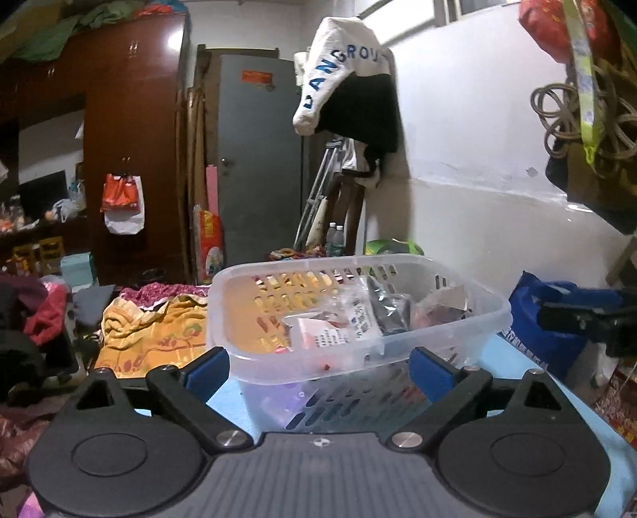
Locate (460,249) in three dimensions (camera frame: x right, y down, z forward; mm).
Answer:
(516, -121, 984)

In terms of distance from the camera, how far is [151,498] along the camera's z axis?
0.118 feet

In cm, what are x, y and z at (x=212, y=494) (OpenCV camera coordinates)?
(-1.9, 3.8, 4.1)

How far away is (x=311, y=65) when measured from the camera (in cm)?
96.6

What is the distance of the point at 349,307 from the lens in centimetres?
23.9

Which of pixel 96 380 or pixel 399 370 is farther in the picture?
pixel 399 370

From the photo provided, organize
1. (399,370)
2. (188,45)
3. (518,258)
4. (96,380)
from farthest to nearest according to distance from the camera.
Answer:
(188,45), (518,258), (399,370), (96,380)

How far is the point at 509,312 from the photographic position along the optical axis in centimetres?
24.8

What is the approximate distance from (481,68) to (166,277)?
2.402 m

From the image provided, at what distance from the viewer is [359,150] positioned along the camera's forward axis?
4.178 feet

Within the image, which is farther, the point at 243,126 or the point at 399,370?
the point at 243,126

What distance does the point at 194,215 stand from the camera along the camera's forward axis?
2281 millimetres

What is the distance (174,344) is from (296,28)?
309.7 centimetres

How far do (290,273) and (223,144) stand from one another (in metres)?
2.384

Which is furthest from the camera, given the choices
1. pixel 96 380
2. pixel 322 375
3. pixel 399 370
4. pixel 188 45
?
pixel 188 45

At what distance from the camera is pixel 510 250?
2.535ft

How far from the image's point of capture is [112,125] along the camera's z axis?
1.593 meters

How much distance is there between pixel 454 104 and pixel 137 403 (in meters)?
1.189

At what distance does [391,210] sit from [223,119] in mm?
1762

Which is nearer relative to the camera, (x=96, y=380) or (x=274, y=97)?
(x=96, y=380)

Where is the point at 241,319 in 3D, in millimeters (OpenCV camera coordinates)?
(-86, 42, 326)

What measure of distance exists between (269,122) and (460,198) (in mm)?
2022

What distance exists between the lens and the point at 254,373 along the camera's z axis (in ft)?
0.585
